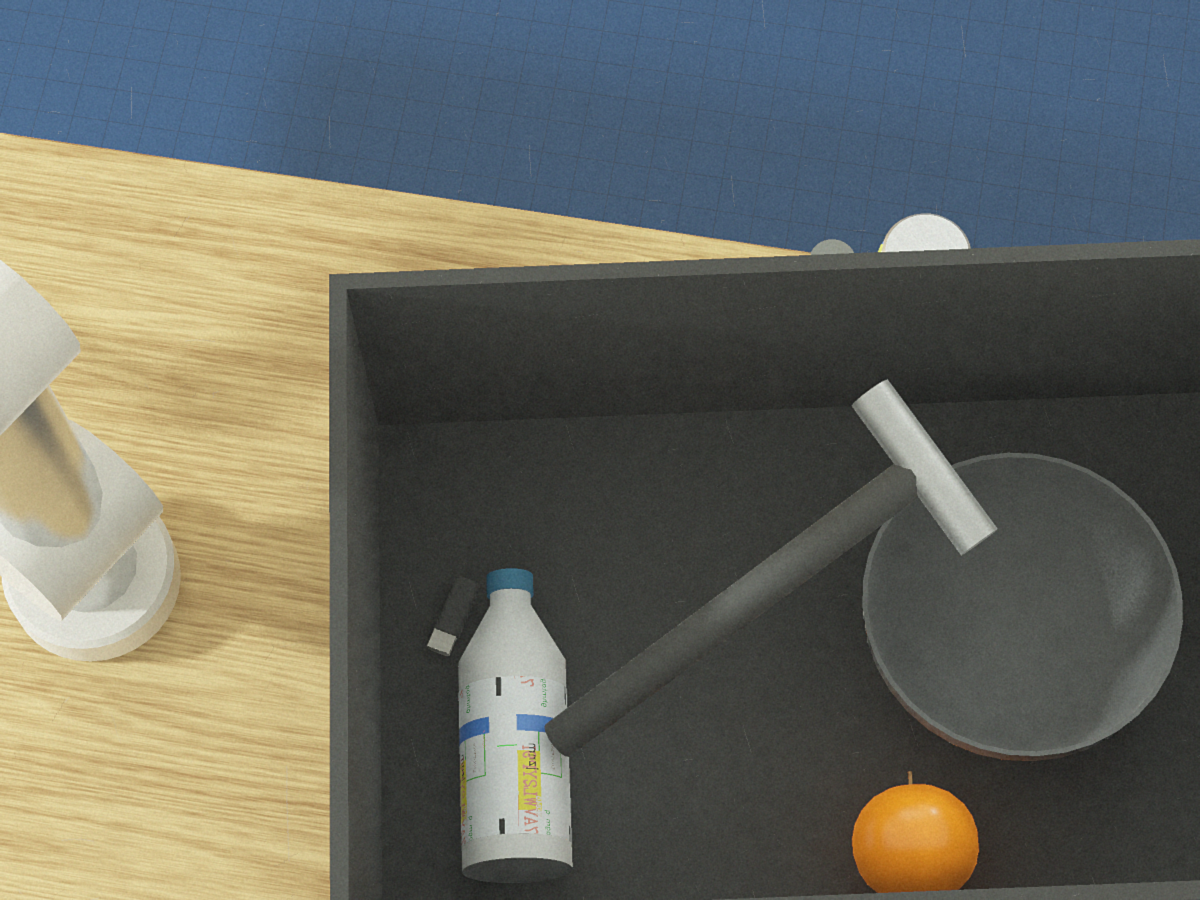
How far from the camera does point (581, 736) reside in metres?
1.73

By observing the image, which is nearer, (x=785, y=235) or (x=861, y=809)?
(x=861, y=809)

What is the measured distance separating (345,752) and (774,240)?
1131 mm

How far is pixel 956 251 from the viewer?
5.564 feet

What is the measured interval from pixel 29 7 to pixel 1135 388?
1.29 m

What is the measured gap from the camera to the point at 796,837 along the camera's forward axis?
1786mm

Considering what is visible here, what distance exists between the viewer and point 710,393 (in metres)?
1.86

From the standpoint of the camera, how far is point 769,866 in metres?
1.78

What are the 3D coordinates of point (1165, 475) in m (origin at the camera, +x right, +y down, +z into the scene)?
(0.375, 0.017, 1.873)

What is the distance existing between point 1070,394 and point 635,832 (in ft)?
1.37

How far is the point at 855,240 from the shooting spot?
2612mm

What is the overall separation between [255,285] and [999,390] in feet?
1.68

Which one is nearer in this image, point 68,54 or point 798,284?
point 798,284

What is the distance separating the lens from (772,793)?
179.7 centimetres

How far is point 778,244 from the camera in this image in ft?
8.57

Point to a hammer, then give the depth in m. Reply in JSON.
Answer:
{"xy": [792, 565], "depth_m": 1.688}

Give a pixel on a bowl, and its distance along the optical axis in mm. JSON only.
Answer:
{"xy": [1025, 611], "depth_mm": 1835}

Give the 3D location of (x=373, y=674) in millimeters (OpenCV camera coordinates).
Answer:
(-143, 141, 1777)

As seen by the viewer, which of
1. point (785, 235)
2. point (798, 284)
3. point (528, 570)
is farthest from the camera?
point (785, 235)
